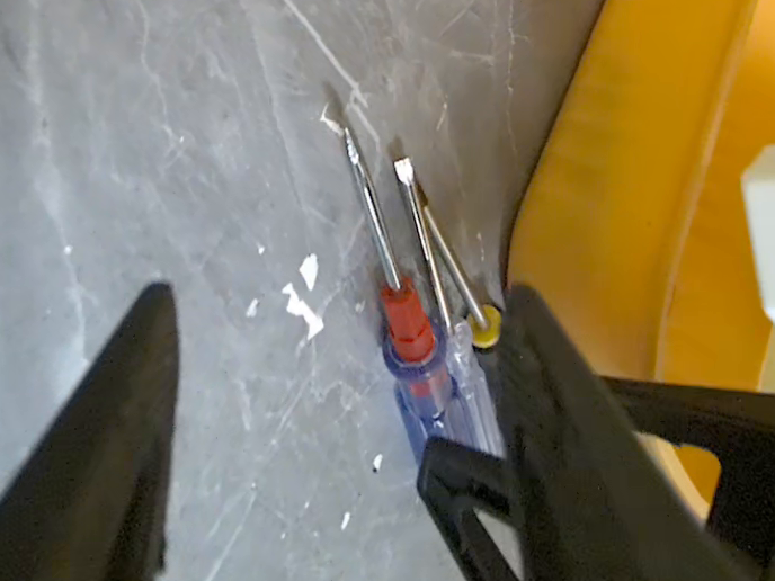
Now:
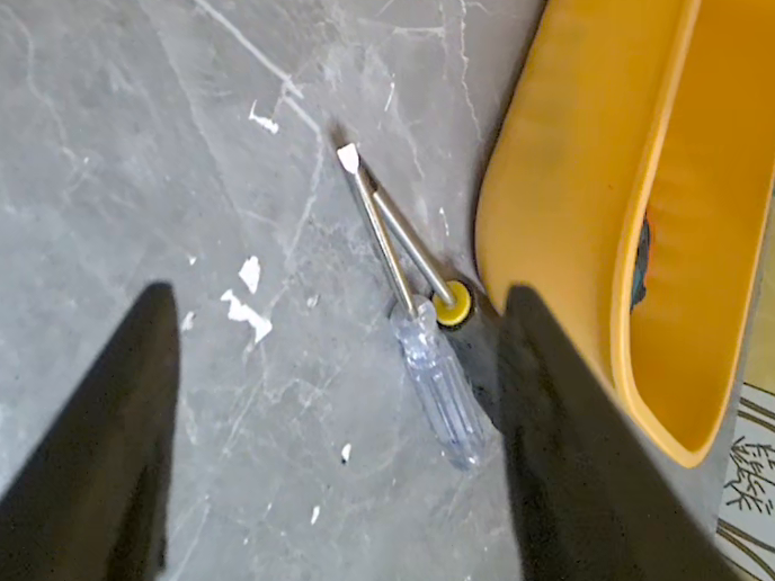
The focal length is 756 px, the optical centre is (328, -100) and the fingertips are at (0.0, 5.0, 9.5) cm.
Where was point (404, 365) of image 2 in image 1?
[437, 382]
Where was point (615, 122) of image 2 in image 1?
[656, 163]
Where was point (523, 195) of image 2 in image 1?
[557, 225]
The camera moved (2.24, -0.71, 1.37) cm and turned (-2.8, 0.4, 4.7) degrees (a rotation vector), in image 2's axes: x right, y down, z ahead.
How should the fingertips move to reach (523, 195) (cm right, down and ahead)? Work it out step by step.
In image 1: (557, 225)
Lens distortion: small
With the camera's turn undone = (557, 225) rotated by (2.8, -0.4, -4.7) degrees = (571, 162)
Shift in x = 571 - 523 = 48 px
Pixels from centre = 571 - 328 = 243 px
Depth = (focal length × move right - pixels from centre × move ahead) / shift = (756 × 2.24 - 243 × 1.37) / 48 = (1693.44 - 332.91) / 48 = 1360.53 / 48 = 28.3 cm
Right of the camera ≈ 7.3 cm
Down from the camera ≈ 10.3 cm
From the fingertips = (right, down, depth) - fingertips = (7.3, 10.3, 28.3) - (0.0, 5.0, 9.5) = (7.3, 5.3, 18.8) cm
Between the fingers? no
